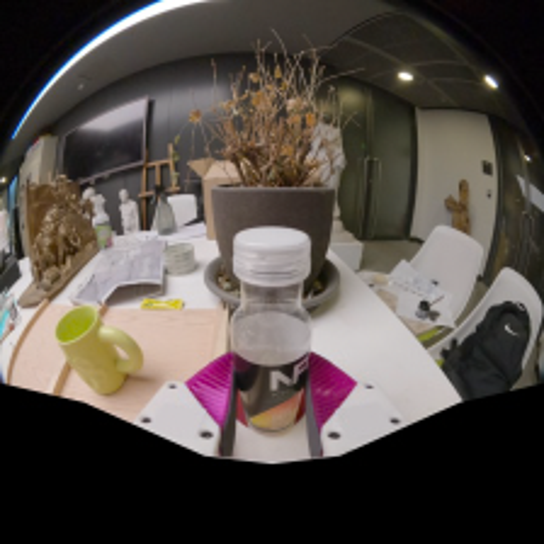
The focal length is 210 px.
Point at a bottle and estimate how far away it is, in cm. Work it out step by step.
Pixel: (270, 331)
Endpoints: (231, 329), (309, 329)
Apparent size = 309 - 231 = 78 px
True size ≈ 4.1 cm
Depth = focal length × true size / apparent size = 210 × 4.1 / 78 = 11.0 cm
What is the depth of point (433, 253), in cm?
90.9
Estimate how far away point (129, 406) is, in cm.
16.6
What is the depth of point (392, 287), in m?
0.93
